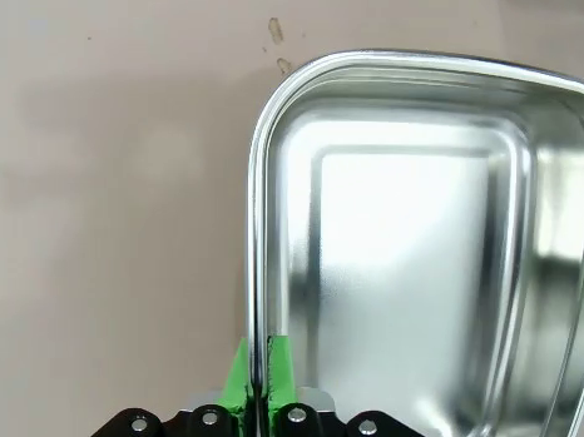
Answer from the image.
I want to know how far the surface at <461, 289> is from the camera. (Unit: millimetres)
189 mm
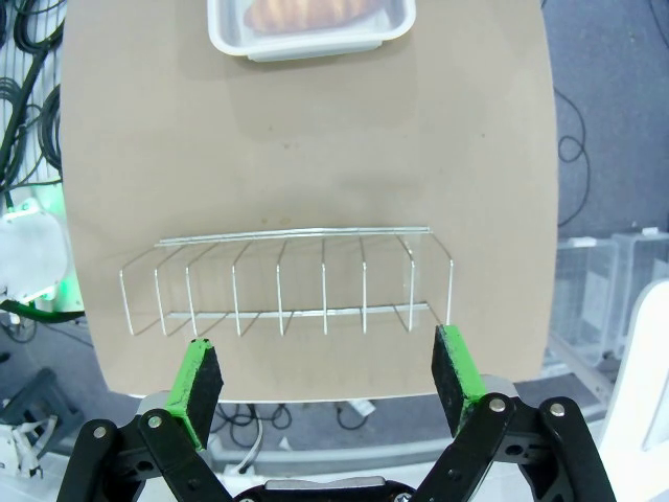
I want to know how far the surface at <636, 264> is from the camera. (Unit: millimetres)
1221 mm
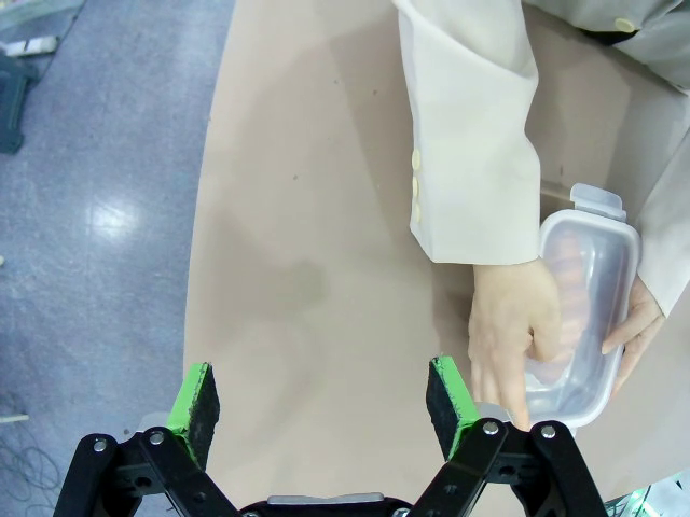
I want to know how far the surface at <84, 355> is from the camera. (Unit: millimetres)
1097 mm
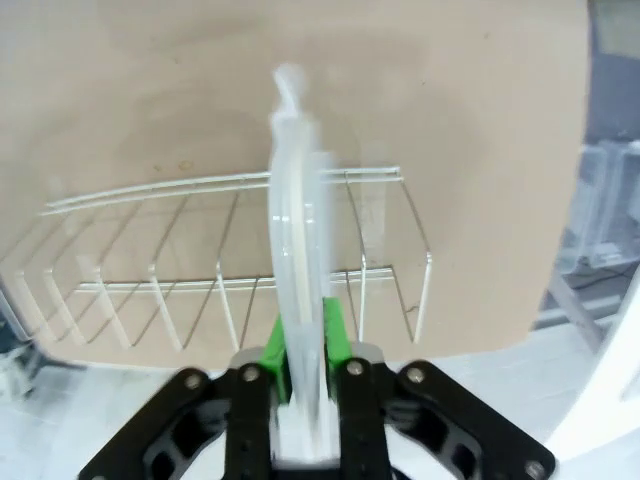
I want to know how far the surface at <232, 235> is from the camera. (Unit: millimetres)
279 mm
